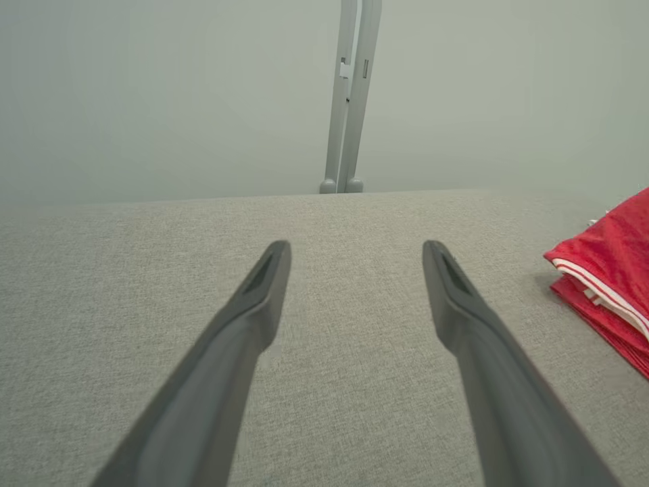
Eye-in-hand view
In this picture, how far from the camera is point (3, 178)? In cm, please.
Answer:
58.8 centimetres
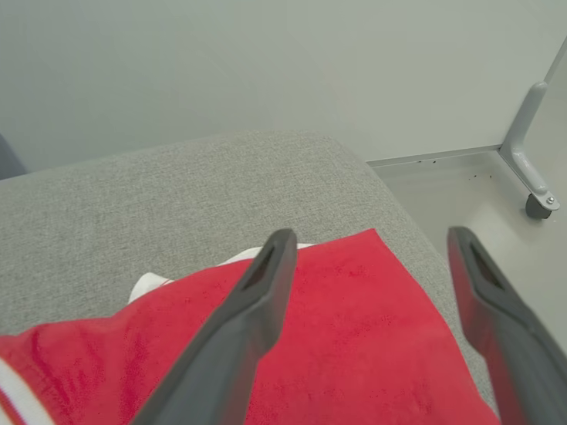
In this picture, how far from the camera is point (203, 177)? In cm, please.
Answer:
33.5 centimetres
